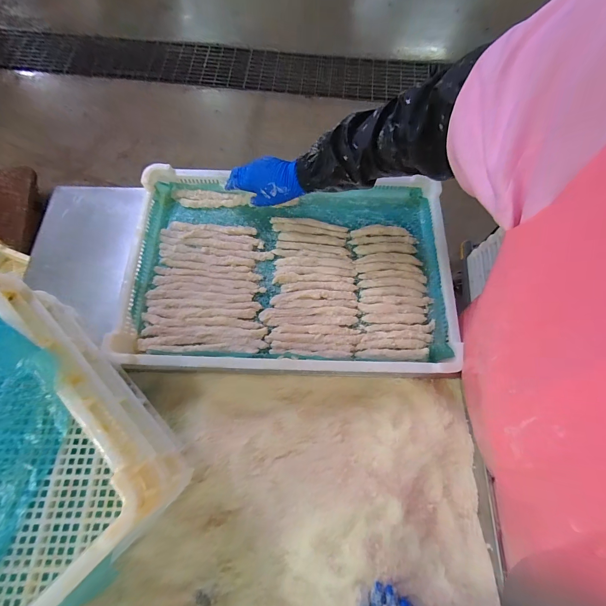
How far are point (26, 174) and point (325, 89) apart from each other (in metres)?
2.155

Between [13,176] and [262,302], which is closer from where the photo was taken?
[262,302]

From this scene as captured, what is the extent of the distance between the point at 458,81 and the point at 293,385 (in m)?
0.487

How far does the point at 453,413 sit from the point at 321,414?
0.756ft

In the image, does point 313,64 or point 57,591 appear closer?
point 57,591

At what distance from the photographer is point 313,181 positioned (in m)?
0.468

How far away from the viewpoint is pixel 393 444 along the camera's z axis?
502 mm

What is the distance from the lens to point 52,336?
1.254 ft

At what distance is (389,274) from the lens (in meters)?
0.552

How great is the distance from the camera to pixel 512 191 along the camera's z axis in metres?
0.236

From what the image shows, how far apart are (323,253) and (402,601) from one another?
0.568 m

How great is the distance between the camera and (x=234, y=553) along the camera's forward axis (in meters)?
0.474

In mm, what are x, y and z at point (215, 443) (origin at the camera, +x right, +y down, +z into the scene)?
(-156, 250, 508)

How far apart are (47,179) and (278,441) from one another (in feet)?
7.737

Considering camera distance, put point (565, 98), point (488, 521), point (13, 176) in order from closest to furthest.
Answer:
1. point (565, 98)
2. point (488, 521)
3. point (13, 176)

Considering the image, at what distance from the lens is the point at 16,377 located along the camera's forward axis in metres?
0.356

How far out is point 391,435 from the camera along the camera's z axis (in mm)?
507

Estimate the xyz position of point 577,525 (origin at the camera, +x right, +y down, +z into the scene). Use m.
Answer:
(0.219, 0.178, 0.228)

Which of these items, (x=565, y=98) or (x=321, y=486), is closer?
(x=565, y=98)

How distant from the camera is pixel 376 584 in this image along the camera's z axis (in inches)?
16.87

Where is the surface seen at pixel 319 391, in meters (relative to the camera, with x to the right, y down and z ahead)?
(0.031, 0.166, 0.536)

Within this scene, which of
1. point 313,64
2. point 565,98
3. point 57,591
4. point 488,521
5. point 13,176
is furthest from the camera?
point 313,64

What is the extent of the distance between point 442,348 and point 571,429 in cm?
25.2
